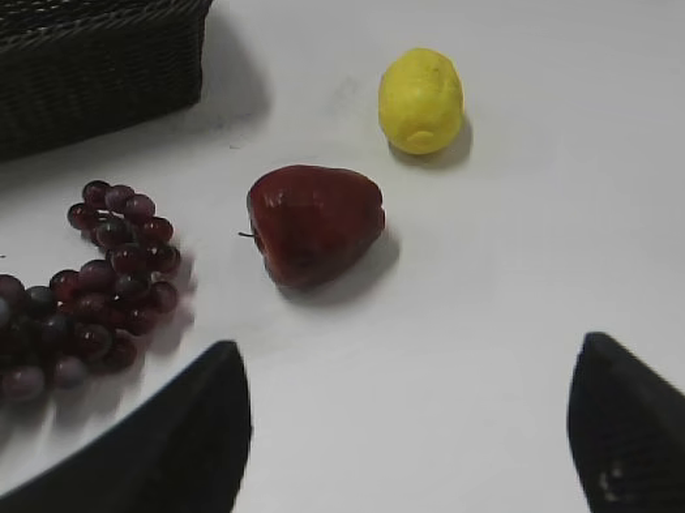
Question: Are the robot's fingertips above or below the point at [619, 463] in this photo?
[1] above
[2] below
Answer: [1]

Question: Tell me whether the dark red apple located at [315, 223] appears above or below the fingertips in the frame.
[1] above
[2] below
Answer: [1]

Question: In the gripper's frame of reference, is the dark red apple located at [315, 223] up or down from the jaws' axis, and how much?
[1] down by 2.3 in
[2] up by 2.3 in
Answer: [1]

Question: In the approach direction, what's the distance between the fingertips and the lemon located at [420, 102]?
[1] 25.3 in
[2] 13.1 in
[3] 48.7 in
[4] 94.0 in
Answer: [2]

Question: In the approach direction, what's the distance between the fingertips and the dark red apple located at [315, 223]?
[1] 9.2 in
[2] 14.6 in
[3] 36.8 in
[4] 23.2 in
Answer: [1]

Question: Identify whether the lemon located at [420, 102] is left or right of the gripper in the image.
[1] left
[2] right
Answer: [2]

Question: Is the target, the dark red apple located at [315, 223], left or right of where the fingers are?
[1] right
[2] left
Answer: [2]

